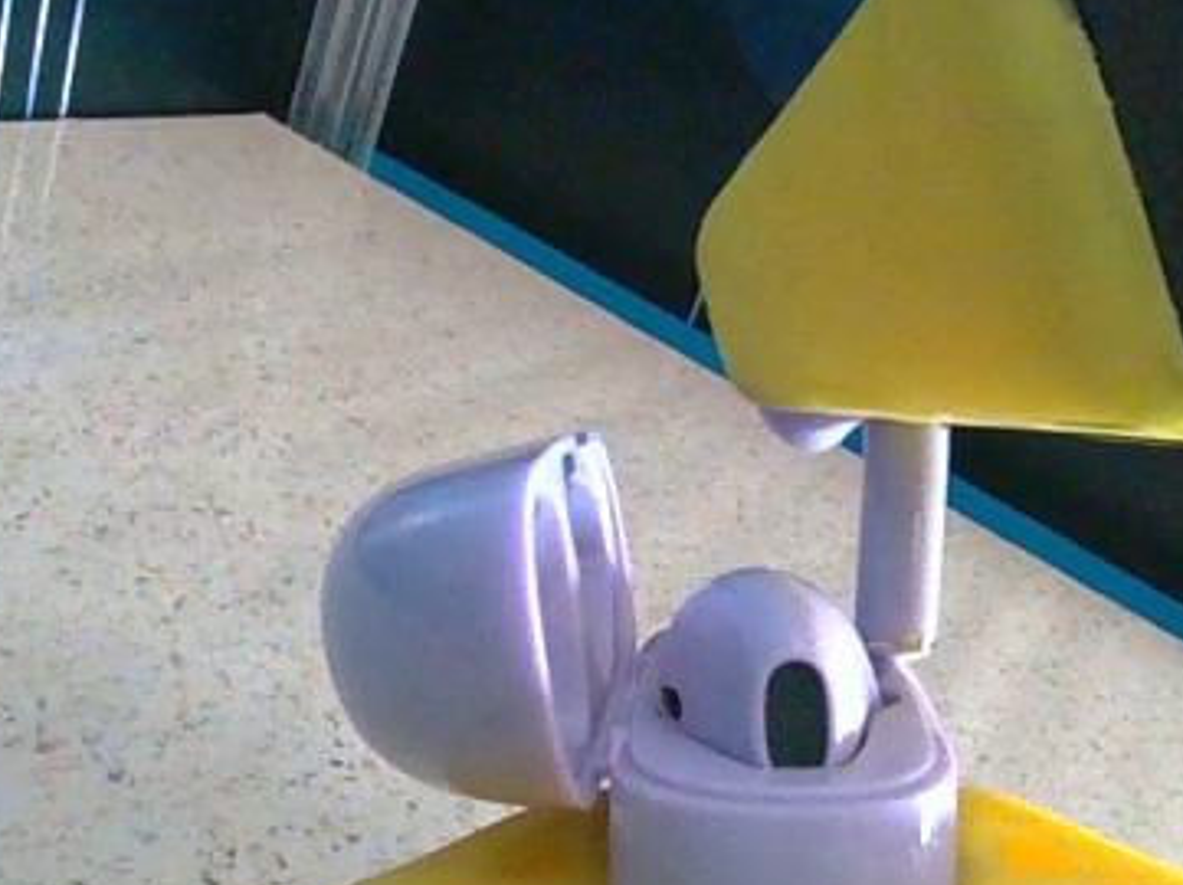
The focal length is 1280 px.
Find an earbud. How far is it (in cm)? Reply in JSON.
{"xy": [758, 667], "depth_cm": 7.4}
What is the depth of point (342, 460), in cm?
44.4
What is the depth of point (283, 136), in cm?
70.6
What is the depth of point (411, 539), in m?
0.075
